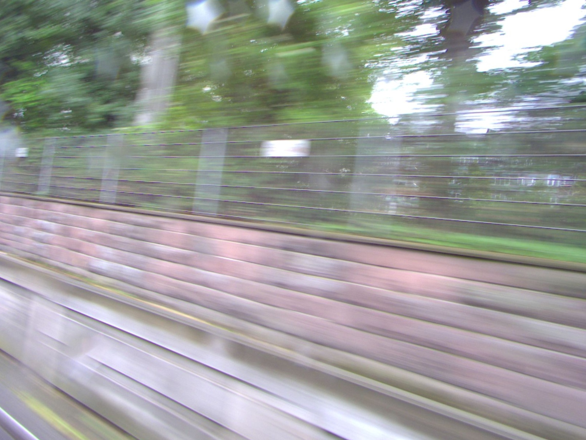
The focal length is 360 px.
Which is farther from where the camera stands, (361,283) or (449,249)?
(361,283)

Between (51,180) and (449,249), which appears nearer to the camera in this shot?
(449,249)

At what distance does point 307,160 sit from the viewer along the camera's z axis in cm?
504

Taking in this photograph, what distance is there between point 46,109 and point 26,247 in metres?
3.12

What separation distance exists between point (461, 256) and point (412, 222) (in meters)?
0.62

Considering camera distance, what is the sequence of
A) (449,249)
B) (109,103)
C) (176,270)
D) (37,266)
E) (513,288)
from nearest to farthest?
(513,288)
(449,249)
(176,270)
(37,266)
(109,103)

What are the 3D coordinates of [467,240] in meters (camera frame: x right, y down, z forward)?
(1.62, 0.18, 3.36)

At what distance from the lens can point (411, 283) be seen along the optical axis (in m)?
3.51

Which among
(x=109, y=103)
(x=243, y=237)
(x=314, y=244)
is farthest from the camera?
(x=109, y=103)

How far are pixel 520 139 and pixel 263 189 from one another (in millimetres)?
3196

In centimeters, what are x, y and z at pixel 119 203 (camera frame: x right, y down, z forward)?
(-301, -28, 629)

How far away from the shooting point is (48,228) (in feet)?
24.8

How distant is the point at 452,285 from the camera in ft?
10.8

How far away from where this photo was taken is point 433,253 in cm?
349

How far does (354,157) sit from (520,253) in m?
2.29

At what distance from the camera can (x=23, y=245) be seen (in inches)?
320

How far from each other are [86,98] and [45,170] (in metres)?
1.81

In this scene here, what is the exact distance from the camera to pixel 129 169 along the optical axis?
6.46 metres

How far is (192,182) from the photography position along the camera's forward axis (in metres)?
5.94

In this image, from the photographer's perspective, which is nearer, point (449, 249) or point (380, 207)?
point (449, 249)

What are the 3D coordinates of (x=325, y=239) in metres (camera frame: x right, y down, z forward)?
(0.37, 0.22, 4.10)

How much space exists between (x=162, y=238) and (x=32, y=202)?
4.52 m

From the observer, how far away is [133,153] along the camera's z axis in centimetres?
653
